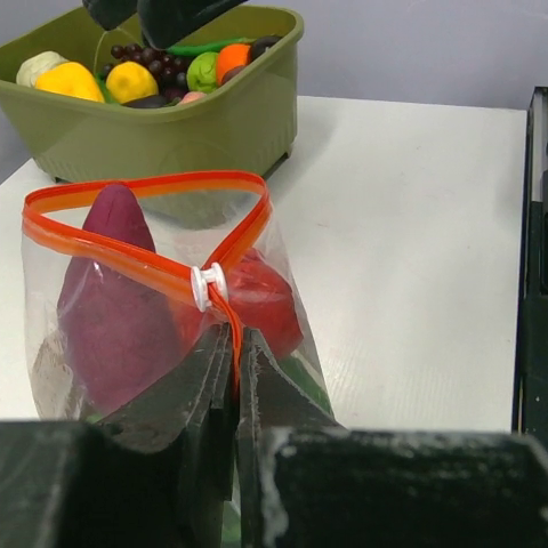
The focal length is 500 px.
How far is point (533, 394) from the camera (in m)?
0.400
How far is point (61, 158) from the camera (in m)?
0.632
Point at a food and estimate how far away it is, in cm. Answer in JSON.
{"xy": [131, 85], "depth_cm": 69.2}
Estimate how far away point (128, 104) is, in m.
0.679
